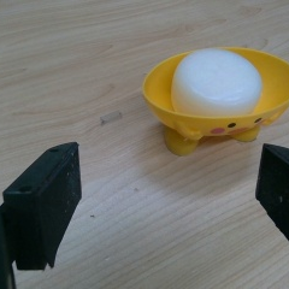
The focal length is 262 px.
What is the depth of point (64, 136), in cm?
22.7
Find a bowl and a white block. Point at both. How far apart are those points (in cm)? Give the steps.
Bowl: at (277, 84), depth ≈ 21.4 cm
White block: at (216, 82), depth ≈ 18.4 cm
Gap in the image plane ≈ 6.0 cm
Depth gap = 21.4 - 18.4 = 3.0 cm
Distance = √(gap in the image plane² + depth gap²) = √(6.0² + 3.0²) = 6.7 cm
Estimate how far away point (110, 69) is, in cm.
28.0
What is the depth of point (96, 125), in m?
0.23
